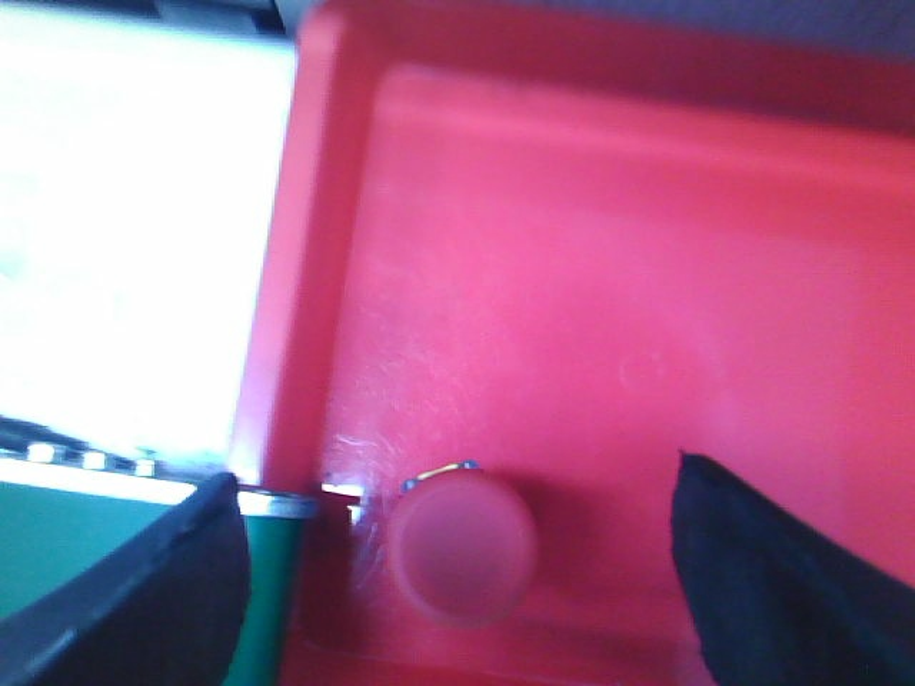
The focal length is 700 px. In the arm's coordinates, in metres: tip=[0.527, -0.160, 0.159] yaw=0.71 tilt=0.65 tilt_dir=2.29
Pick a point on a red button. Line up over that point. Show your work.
Red button: pixel (463, 549)
Where the gripper would land: (467, 525)
Error right in the picture ≈ -0.001 m
Error up in the picture ≈ -0.006 m
Picture right, in the arm's axes = (cos(yaw), sin(yaw)) = (cos(0.71), sin(0.71)) = (0.758, 0.652)
Picture up, in the arm's axes = (-sin(yaw), cos(yaw)) = (-0.652, 0.758)
Move = error right × picture right + error up × picture up = -0.001 × (0.758, 0.652) + (-0.006) × (-0.652, 0.758) = (0.003, -0.005) m
New position = tip + move = (0.527, -0.160) + (0.003, -0.005) = (0.530, -0.165) m
Distance to move = √(0.003² + (-0.005)²) = 0.006 m
Lined up to begin with (within 0.02 m)? 0.006 < 0.02, so yes
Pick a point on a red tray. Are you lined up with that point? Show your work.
Red tray: pixel (601, 285)
Where the gripper would land: (467, 525)
Error right in the picture ≈ 0.054 m
Error up in the picture ≈ 0.087 m
Picture right, in the arm's axes = (cos(yaw), sin(yaw)) = (cos(0.71), sin(0.71)) = (0.758, 0.652)
Picture up, in the arm's axes = (-sin(yaw), cos(yaw)) = (-0.652, 0.758)
Move = error right × picture right + error up × picture up = 0.054 × (0.758, 0.652) + 0.087 × (-0.652, 0.758) = (-0.016, 0.101) m
New position = tip + move = (0.527, -0.160) + (-0.016, 0.101) = (0.511, -0.059) m
Distance to move = √((-0.016)² + 0.101²) = 0.102 m
Lined up (within 0.02 m)? 0.102 ≥ 0.02, so no
